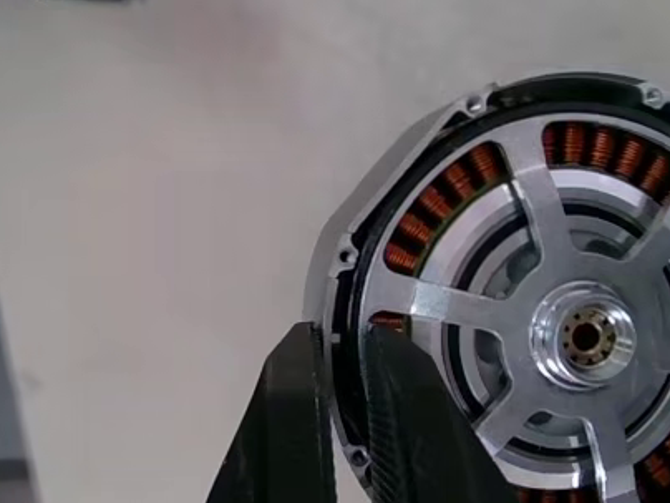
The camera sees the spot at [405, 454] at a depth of 73 mm.
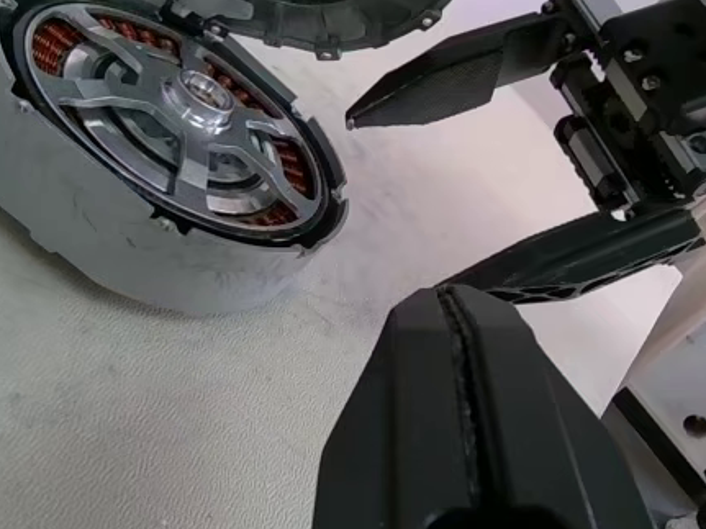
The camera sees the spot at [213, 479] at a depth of 144 mm.
